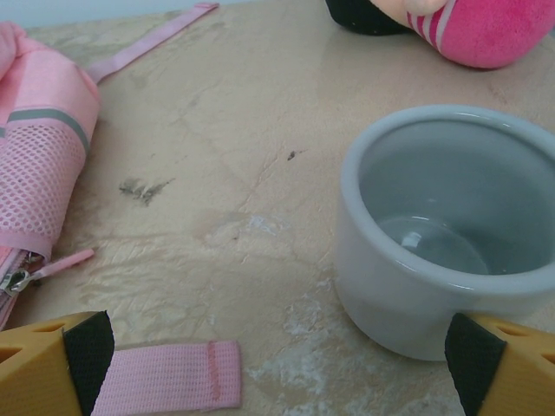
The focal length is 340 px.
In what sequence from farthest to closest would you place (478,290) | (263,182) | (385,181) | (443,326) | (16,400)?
(263,182), (385,181), (443,326), (478,290), (16,400)

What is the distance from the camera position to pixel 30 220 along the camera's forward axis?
165 millimetres

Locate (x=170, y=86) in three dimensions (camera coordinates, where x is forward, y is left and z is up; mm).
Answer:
(287, 88, 101)

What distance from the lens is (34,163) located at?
0.179 metres

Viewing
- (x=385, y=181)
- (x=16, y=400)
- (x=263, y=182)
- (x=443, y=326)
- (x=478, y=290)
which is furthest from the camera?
(x=263, y=182)

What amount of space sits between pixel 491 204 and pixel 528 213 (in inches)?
0.57

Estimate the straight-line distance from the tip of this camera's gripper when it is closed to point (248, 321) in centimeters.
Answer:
6.9

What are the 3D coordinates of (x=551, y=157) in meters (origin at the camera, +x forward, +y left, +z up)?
(0.108, -0.088, 0.016)

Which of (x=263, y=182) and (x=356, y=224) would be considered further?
(x=263, y=182)

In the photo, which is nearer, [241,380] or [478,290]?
[478,290]

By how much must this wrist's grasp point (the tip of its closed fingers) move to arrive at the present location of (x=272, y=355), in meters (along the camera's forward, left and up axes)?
(0.054, 0.002, -0.031)

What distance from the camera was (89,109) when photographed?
0.763 ft

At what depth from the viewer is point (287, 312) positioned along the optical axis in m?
0.159

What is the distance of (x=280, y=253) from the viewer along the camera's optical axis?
0.178 meters

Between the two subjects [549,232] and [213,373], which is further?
[213,373]

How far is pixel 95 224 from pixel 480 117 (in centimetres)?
20.2

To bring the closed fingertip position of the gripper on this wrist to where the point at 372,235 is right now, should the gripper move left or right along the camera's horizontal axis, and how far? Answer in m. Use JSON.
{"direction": "right", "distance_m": 0.026}

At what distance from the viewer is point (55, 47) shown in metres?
0.355

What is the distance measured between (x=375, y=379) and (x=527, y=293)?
0.255ft

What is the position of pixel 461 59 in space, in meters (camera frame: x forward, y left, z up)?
(0.247, -0.136, 0.107)

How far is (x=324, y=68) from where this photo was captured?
280 mm

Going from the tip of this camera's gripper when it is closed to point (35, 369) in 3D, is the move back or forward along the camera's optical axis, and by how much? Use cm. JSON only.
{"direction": "back", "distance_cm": 2.6}

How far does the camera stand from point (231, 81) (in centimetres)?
28.2

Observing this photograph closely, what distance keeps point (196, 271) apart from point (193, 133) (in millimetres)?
112

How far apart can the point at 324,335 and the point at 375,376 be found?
1.01 inches

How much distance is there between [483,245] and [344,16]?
0.780ft

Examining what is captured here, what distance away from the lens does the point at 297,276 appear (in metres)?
0.169
